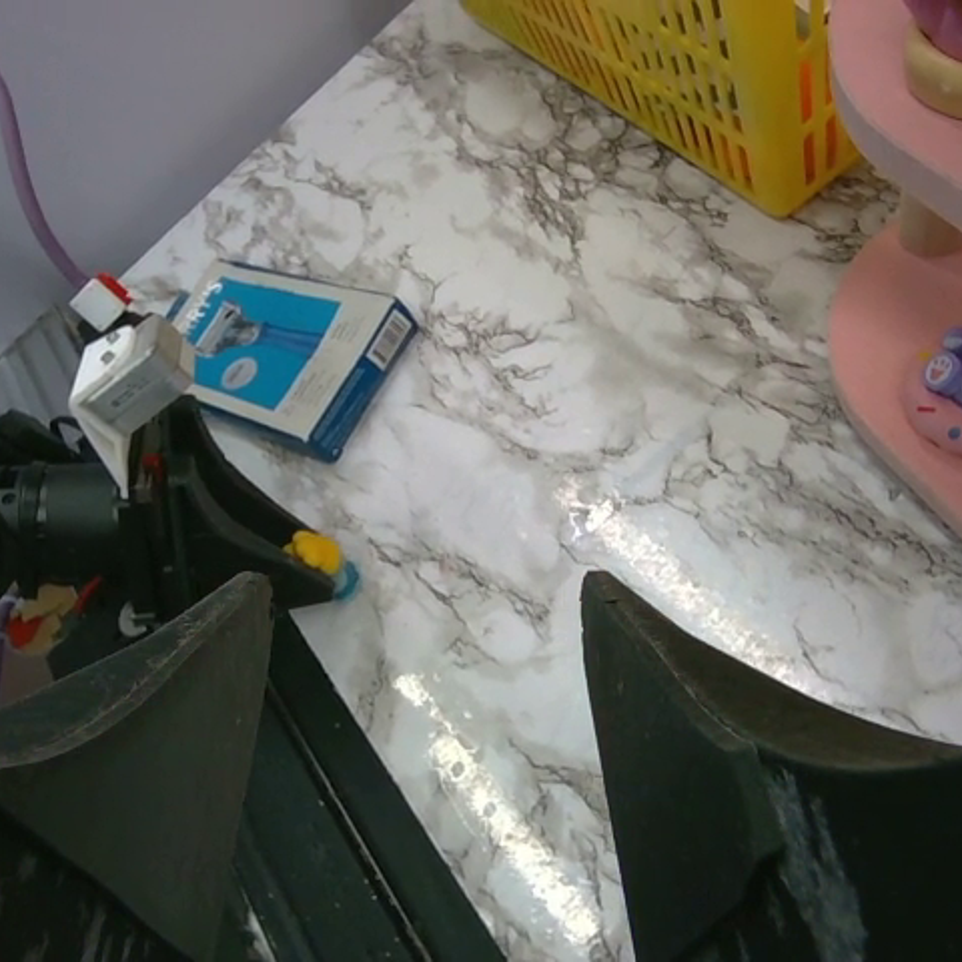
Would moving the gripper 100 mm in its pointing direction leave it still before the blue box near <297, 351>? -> Yes
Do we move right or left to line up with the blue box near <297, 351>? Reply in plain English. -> Left.
